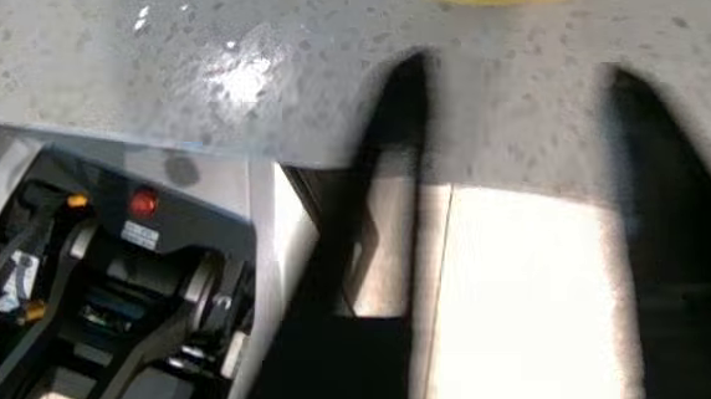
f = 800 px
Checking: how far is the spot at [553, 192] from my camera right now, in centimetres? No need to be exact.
24cm
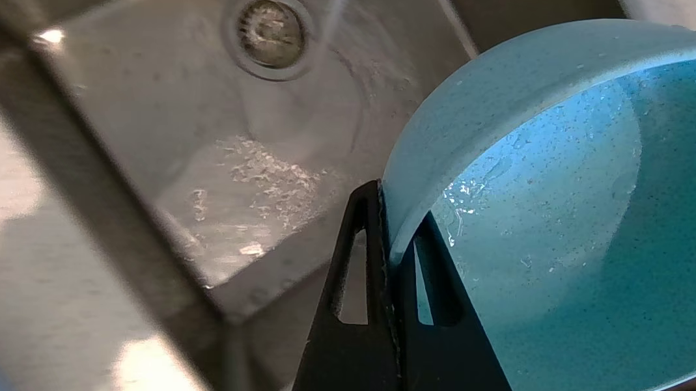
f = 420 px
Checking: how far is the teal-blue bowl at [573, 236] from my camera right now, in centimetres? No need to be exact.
17cm
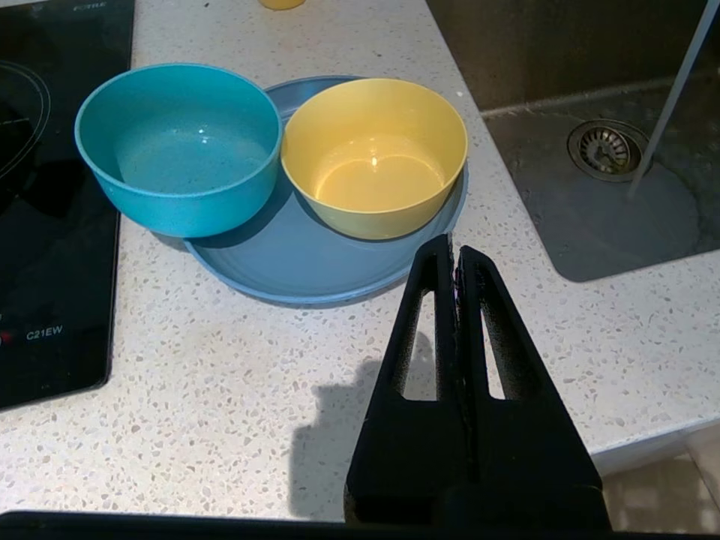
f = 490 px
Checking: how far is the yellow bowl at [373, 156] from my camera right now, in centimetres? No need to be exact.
36cm
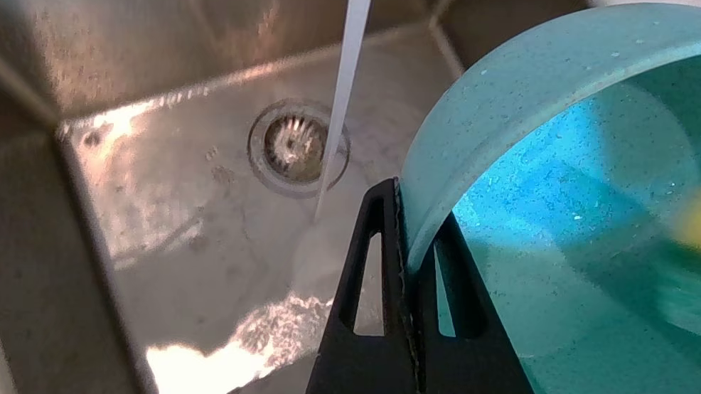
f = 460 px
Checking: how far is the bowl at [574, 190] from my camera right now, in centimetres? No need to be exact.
16cm
